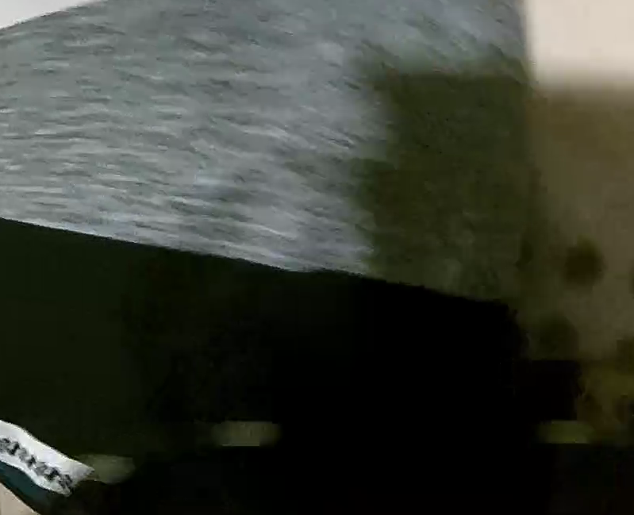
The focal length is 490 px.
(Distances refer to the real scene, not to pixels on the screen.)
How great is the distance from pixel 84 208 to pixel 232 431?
7.5 centimetres

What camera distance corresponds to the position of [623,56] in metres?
0.088

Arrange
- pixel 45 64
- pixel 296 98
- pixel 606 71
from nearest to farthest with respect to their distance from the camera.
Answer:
pixel 606 71 < pixel 296 98 < pixel 45 64

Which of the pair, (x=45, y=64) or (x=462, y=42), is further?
(x=45, y=64)

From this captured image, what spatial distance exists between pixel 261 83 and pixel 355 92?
2.4cm

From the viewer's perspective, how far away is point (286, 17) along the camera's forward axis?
112 millimetres

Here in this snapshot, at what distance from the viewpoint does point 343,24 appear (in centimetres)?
10.8

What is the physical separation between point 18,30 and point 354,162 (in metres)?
0.140

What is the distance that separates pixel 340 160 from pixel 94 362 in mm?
95

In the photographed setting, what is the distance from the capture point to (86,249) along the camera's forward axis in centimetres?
13.3

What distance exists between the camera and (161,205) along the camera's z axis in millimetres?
123

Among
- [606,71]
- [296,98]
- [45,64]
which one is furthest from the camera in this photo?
[45,64]

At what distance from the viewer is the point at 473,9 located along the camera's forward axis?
99mm

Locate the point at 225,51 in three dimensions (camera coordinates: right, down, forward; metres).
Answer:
(-0.025, -0.052, 0.117)

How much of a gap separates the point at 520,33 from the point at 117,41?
112 mm

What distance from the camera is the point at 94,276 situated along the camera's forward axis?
13.3 centimetres

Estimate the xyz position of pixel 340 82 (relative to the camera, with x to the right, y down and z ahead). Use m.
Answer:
(0.005, -0.041, 0.109)

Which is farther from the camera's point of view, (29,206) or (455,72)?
(29,206)

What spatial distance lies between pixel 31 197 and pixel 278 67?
0.306ft

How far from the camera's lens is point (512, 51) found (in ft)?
0.318

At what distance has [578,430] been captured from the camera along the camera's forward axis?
97 millimetres

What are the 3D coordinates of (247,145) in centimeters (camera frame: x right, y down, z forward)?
(-1.7, -2.7, 11.5)

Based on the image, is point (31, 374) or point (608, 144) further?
point (31, 374)
